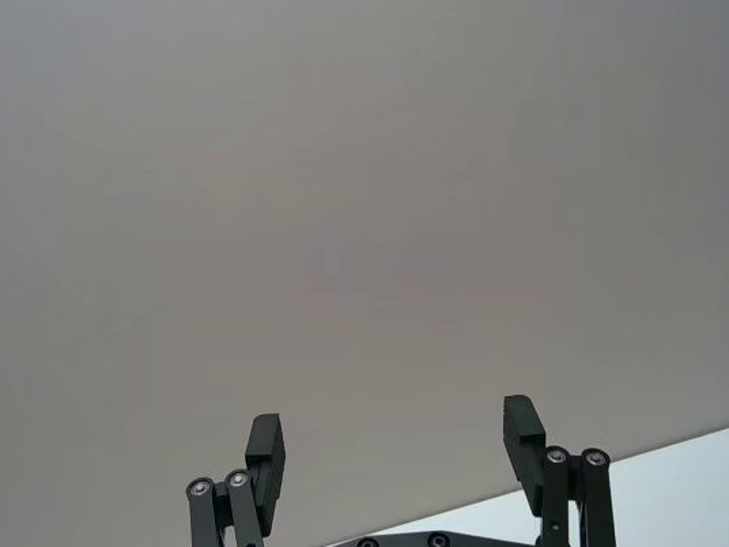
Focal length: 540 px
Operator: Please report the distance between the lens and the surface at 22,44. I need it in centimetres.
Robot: 28.8 cm
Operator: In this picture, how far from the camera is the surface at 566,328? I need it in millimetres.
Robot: 353 mm
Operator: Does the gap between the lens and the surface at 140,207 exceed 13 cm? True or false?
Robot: true
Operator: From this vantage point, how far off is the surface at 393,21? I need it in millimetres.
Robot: 289 mm
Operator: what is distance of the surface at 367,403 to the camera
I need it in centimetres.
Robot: 36.7 cm
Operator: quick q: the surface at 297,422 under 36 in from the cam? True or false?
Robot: true
